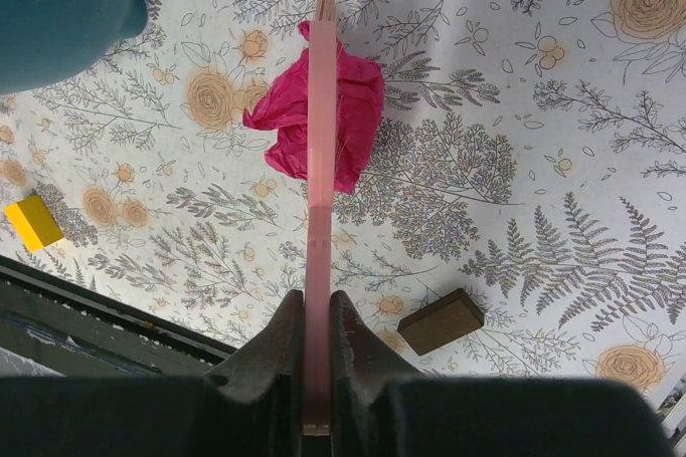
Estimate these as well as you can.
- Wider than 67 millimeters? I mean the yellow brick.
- no
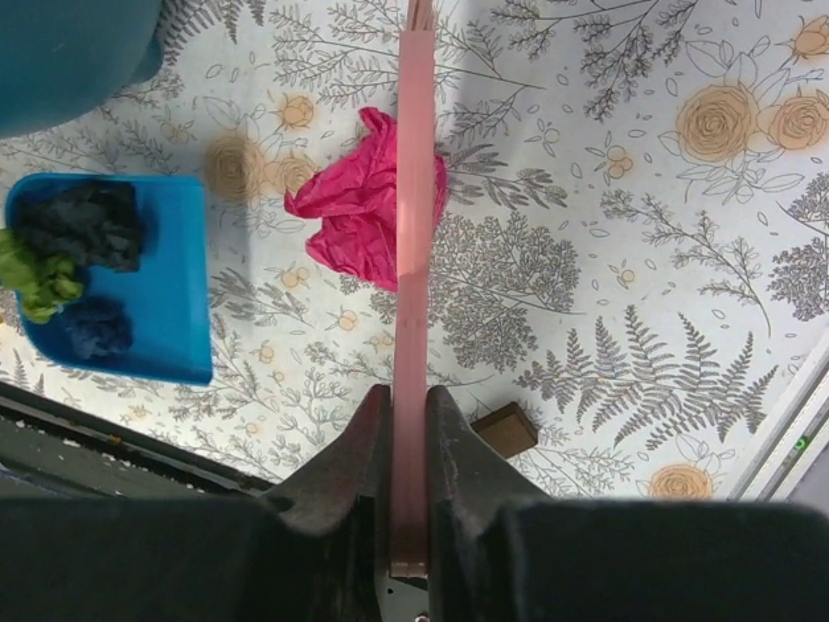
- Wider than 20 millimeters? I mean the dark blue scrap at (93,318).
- yes
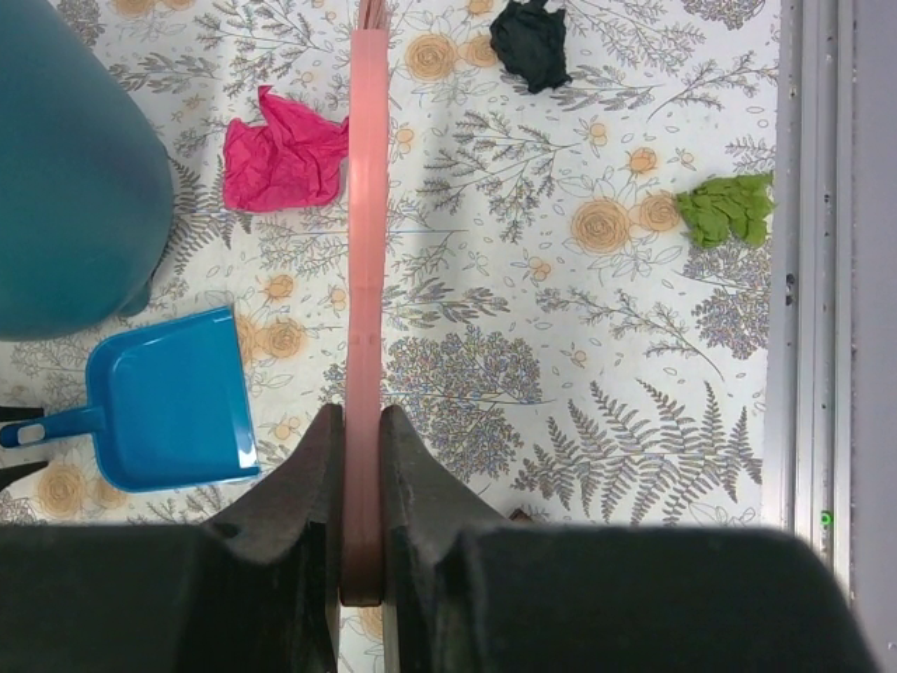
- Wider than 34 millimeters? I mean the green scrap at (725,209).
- yes
